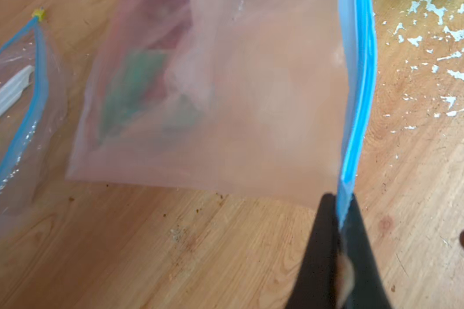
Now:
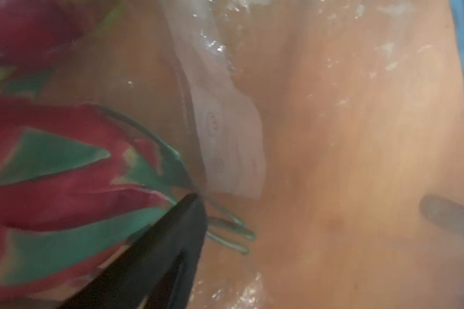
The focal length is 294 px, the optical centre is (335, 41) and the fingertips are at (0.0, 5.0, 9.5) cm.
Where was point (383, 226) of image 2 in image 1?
[426, 241]
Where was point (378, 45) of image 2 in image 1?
[443, 96]
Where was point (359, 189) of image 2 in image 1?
[412, 201]
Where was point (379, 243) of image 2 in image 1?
[420, 254]
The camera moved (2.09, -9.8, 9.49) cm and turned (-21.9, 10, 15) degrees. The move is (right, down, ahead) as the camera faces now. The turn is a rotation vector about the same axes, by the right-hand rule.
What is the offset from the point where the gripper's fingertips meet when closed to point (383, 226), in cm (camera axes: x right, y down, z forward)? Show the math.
In image 1: (426, 241)
Lens distortion: small
Without the rotation = (426, 241) rotated by (21.9, -10, -15) degrees = (390, 84)
Parallax in y = 84 − 226 = -142 px
Pixels from centre = 84 − 41 = 43 px
Depth = (focal length × move down − pixels from centre × move ahead) / parallax = (294 × (-9.8) − 43 × 9.49) / (-142) = (-2881.2 − 408.07) / (-142) = -3289.27 / (-142) = 23.2 cm
Right of the camera ≈ 3.8 cm
Down from the camera ≈ 13.7 cm
Offset = (right, down, depth) − fingertips = (3.8, 13.7, 23.2) − (0.0, 5.0, 9.5) = (3.8, 8.7, 13.7) cm
Between the fingers? no
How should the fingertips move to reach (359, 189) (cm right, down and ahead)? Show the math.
In image 1: (412, 201)
Lens distortion: small
Without the rotation = (412, 201) rotated by (21.9, -10, -15) degrees = (374, 58)
Parallax in y = 58 − 189 = -131 px
Pixels from centre = 58 − 41 = 17 px
Depth = (focal length × move down − pixels from centre × move ahead) / parallax = (294 × (-9.8) − 17 × 9.49) / (-131) = (-2881.2 − 161.33) / (-131) = -3042.53 / (-131) = 23.2 cm
Right of the camera ≈ 1.9 cm
Down from the camera ≈ 11.0 cm
Offset = (right, down, depth) − fingertips = (1.9, 11.0, 23.2) − (0.0, 5.0, 9.5) = (1.9, 6.0, 13.7) cm
Between the fingers? no
